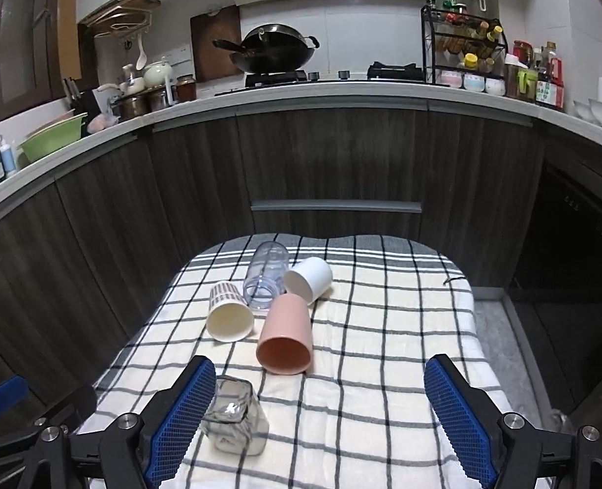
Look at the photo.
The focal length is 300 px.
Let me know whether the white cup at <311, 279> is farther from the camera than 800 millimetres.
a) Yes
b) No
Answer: b)
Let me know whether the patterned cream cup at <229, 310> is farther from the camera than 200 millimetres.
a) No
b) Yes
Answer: b)
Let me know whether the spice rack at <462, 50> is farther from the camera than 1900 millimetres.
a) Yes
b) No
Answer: b)
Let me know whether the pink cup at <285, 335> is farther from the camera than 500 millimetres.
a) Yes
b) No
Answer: b)
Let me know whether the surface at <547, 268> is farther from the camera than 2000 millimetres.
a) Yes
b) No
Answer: b)
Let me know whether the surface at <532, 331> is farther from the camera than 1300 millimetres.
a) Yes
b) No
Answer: b)
